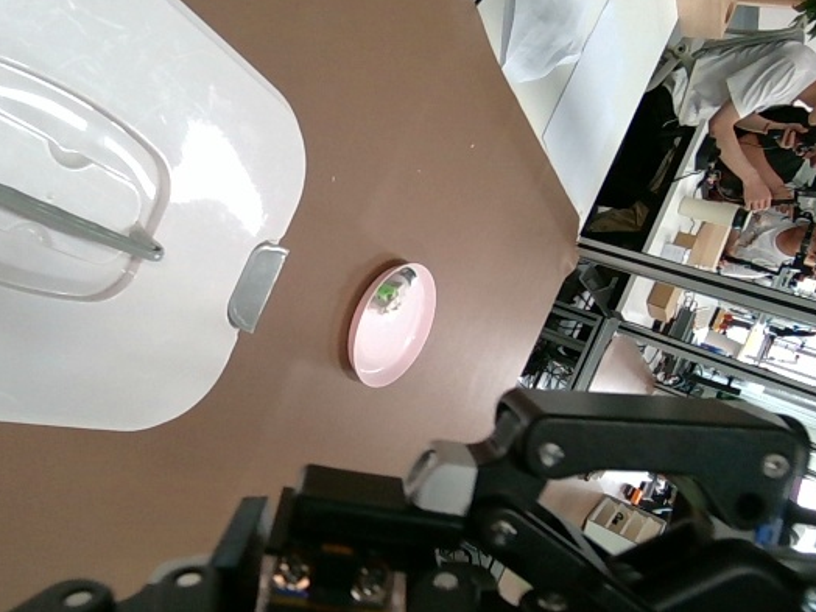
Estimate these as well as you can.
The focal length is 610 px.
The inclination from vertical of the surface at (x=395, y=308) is 87 deg.
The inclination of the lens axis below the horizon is 31 deg.
